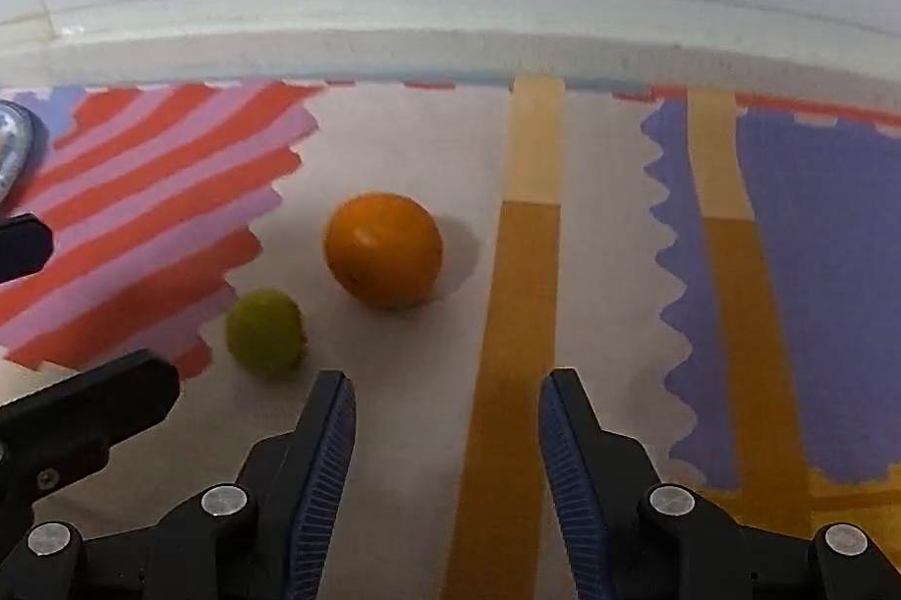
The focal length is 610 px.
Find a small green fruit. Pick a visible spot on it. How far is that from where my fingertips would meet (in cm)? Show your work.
Where the fingertips would meet: pixel (451, 390), depth: about 12.9 cm
Small green fruit: pixel (265, 335), depth: about 18.9 cm
Ahead = object depth - fingertip depth = 18.9 - 12.9 = 6.0 cm
Right of the fingertips: about -6.0 cm
Down from the fingertips: about 0.0 cm
Total distance = sqrt(ahead^2 + right^2 + down^2) = sqrt(6.0^2 + (-6.0)^2 + 0.0^2) = 8.5 cm
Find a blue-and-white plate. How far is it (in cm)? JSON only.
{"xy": [8, 122], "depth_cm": 32.6}
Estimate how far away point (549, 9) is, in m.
0.28
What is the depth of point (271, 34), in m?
0.30
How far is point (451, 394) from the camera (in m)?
0.19
